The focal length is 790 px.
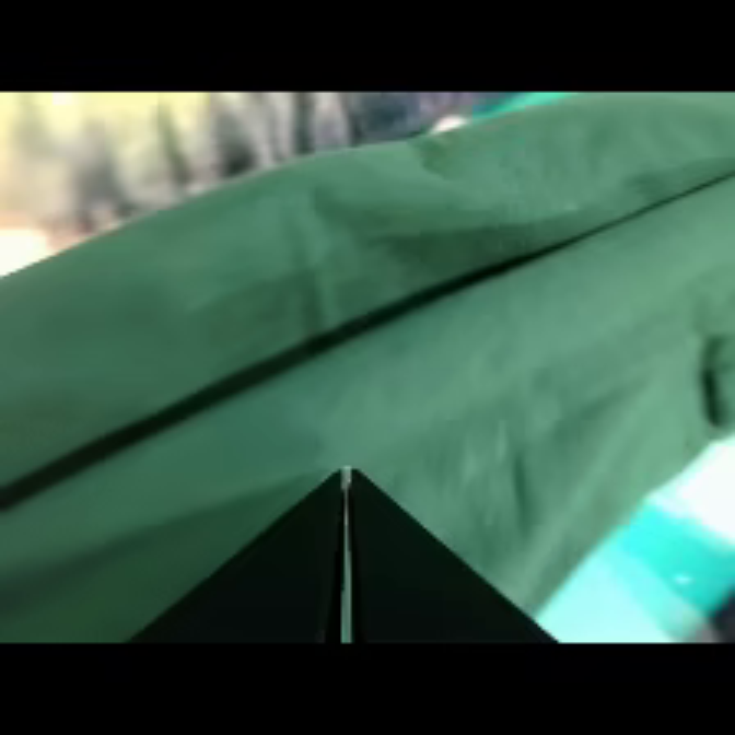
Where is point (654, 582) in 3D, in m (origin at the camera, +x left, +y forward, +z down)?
(-0.159, 0.401, 0.103)

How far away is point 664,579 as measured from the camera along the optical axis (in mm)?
406

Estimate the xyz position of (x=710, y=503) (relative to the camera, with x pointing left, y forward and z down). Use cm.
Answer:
(-19.4, 41.6, 6.5)

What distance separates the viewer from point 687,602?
0.427 meters

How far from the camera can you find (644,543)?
15.21 inches

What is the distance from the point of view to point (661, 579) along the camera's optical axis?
404 millimetres

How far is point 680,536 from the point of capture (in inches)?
16.00

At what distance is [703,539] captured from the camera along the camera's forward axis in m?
0.421

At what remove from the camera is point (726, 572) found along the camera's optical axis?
44.5cm

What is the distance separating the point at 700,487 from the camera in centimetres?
40.6

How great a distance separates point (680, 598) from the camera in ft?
1.382
